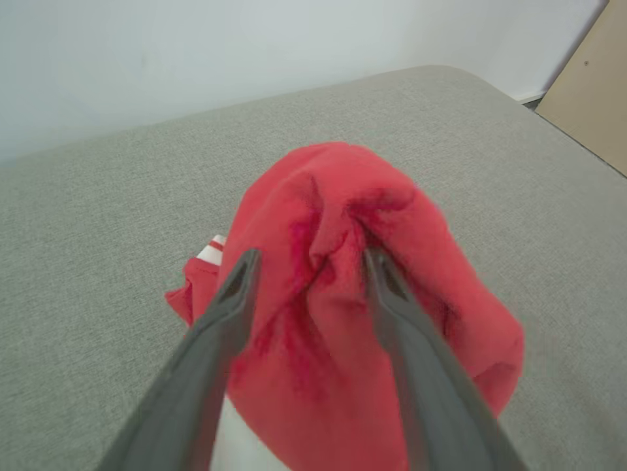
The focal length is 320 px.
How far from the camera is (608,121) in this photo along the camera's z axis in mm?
962

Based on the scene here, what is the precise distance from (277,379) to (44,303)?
0.537 feet

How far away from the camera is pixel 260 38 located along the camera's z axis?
479 millimetres

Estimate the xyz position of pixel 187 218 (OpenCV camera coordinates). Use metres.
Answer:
(-0.095, -0.013, 0.238)

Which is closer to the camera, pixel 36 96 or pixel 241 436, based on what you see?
pixel 241 436

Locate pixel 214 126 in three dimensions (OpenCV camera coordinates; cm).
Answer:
(-10.0, -11.0, 32.6)

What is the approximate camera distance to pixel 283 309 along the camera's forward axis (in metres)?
0.11

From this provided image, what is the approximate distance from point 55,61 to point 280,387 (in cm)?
45.6

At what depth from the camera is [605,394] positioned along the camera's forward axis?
0.722ft

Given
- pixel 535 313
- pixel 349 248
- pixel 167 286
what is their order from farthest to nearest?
pixel 535 313 → pixel 167 286 → pixel 349 248

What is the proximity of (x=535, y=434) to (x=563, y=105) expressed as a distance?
1249 millimetres

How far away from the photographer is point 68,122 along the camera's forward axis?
409mm

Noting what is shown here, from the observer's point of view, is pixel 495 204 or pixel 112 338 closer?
pixel 112 338

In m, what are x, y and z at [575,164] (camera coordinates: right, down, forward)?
(0.322, -0.087, 0.389)

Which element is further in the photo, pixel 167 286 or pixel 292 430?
pixel 167 286

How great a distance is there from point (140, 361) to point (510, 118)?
0.50 meters

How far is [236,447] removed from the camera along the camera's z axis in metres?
0.16

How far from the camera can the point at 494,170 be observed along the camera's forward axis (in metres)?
0.34

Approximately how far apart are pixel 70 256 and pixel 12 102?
299 mm

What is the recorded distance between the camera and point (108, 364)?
0.17 m

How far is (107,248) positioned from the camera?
0.21 meters

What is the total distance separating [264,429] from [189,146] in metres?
0.26

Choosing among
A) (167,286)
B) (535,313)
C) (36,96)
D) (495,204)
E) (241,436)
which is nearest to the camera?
(241,436)
